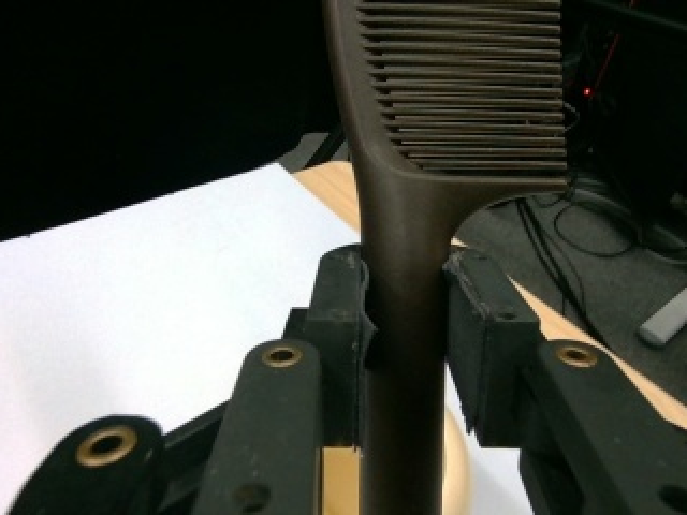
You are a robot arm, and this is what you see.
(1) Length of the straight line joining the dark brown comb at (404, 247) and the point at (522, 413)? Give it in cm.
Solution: 4 centimeters
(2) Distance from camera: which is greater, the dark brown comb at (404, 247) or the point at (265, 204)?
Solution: The point at (265, 204)
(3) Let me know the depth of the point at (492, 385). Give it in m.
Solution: 0.07 meters
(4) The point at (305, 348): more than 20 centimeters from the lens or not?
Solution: Nope
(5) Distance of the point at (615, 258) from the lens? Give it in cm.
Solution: 146 centimeters
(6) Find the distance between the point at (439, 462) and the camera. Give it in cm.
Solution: 11 centimeters
